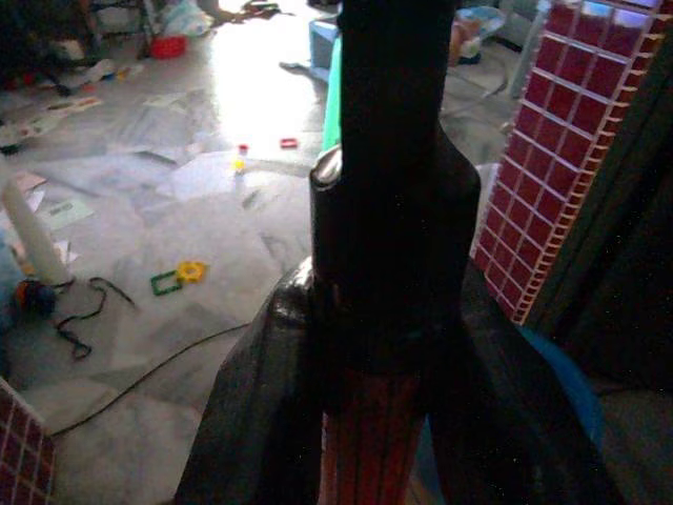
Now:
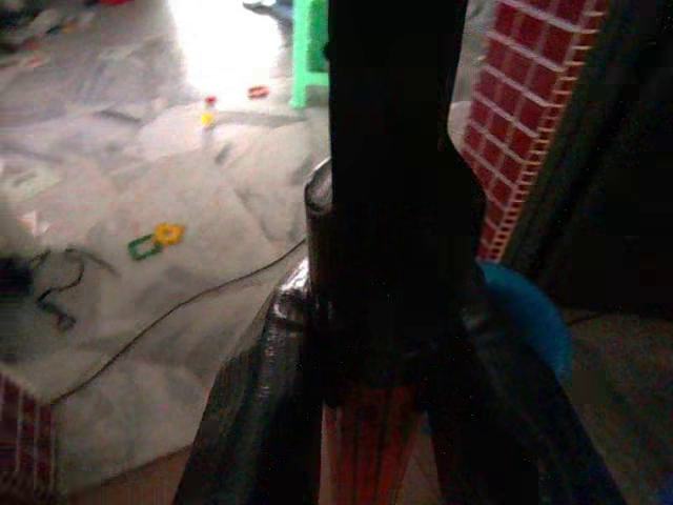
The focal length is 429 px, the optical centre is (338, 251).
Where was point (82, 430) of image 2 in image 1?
[82, 467]
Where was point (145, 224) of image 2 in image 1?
[170, 261]
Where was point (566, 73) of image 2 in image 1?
[598, 142]
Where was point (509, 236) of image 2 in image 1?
[535, 298]
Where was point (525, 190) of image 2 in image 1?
[553, 253]
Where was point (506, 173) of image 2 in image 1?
[534, 235]
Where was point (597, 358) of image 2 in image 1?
[626, 435]
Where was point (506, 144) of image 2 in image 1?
[535, 207]
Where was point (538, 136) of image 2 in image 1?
[568, 200]
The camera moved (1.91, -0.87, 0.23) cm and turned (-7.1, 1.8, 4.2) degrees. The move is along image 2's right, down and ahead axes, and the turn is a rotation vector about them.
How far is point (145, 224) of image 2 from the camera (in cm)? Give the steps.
Same point in image 1: (170, 261)
Lens distortion: small
With the camera's turn undone = (170, 261) rotated by (7.1, -1.8, -4.2) degrees = (153, 221)
Parallax in x = 153 - 145 = 8 px, too small to triangulate
Depth ≈ 111.1 cm
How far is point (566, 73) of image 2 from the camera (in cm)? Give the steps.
Same point in image 1: (598, 142)
Lens distortion: small
With the camera's turn undone = (598, 142) rotated by (7.1, -1.8, -4.2) degrees = (580, 67)
Parallax in x = 580 - 566 = 14 px
Pixels from centre = 580 - 338 = 242 px
Depth = (focal length * move right - pixels from centre * move ahead) / parallax = (429 * 1.91 - 242 * 0.23) / 14 = (819.39 - 55.66) / 14 = 763.73 / 14 = 54.6 cm
